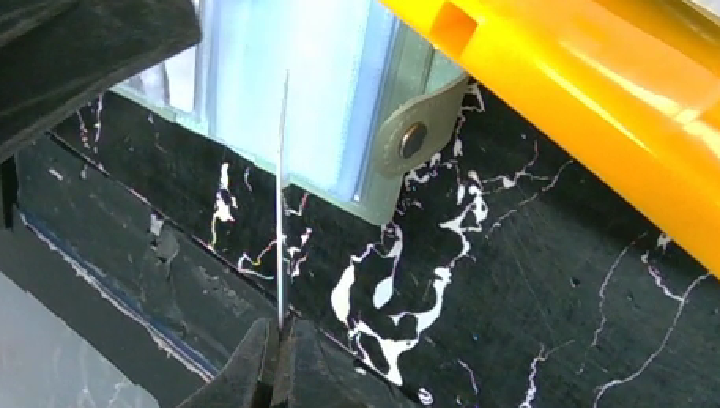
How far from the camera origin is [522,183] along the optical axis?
0.200 metres

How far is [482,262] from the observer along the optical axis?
8.53 inches

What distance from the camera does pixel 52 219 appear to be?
372 mm

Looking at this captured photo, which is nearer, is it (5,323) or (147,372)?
(147,372)

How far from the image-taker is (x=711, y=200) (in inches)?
3.85

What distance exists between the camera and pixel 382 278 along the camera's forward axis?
24.2cm

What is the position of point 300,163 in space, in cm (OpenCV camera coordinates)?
(-2.1, -1.4, 23.4)

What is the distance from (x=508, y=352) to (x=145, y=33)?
146 mm

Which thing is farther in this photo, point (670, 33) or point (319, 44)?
point (319, 44)

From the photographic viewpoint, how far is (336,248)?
250 millimetres

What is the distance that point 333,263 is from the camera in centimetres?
25.4

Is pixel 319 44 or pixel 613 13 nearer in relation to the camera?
pixel 613 13

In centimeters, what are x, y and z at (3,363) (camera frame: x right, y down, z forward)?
(-26.6, 11.8, 48.4)

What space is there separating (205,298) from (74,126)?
104mm

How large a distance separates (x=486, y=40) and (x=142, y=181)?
9.03 inches

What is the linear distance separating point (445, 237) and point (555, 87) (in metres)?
0.120

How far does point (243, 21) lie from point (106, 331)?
8.66 inches

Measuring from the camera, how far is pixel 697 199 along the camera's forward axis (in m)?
0.099

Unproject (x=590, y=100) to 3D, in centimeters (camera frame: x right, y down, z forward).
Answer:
(3.3, -1.5, 10.3)

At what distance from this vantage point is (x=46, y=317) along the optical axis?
0.412 meters

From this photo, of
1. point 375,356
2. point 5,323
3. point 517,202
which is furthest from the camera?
point 5,323

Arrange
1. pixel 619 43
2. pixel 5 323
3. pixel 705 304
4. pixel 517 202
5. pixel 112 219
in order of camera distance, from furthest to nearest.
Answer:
pixel 5 323, pixel 112 219, pixel 517 202, pixel 705 304, pixel 619 43

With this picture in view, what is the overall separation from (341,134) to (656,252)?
9.8 centimetres
